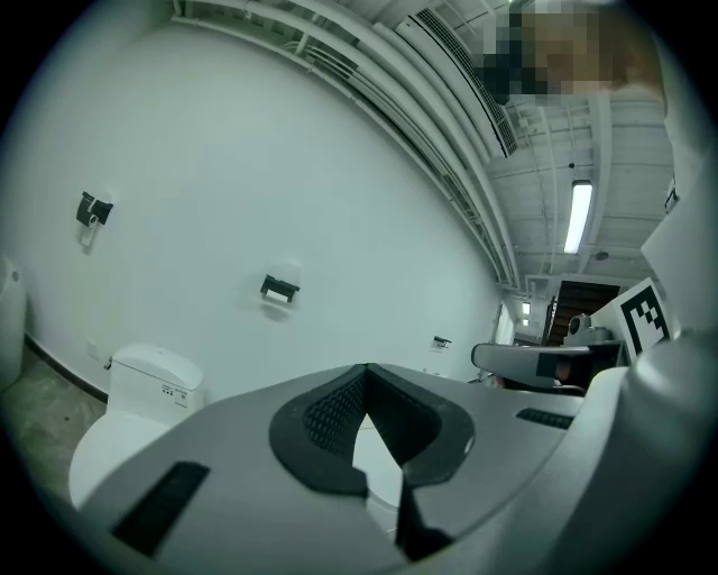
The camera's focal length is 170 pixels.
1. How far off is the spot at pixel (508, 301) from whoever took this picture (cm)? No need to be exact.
approx. 372 cm
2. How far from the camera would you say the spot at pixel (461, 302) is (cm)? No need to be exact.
approx. 209 cm
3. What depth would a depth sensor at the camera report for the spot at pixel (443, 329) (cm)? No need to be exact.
approx. 185 cm
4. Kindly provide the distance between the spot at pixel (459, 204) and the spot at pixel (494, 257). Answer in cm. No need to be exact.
approx. 140 cm
